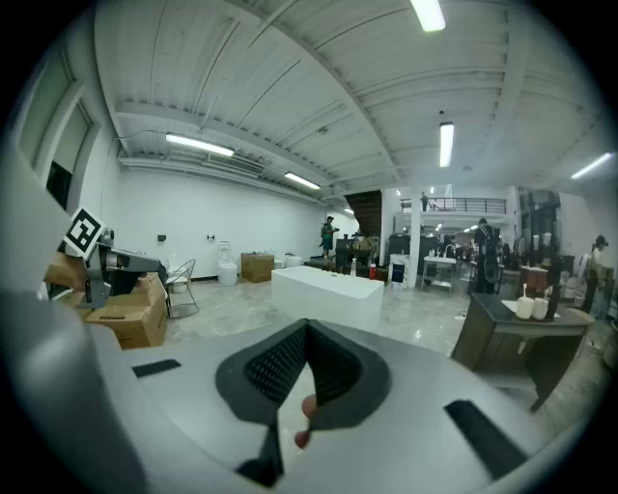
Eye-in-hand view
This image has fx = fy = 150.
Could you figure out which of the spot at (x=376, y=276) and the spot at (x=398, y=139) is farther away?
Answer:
the spot at (x=376, y=276)
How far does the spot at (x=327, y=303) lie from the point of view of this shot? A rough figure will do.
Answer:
1.4 m
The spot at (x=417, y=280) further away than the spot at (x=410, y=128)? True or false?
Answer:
true
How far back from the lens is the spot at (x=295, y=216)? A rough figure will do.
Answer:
5.0 m
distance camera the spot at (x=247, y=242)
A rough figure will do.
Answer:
3.8 m
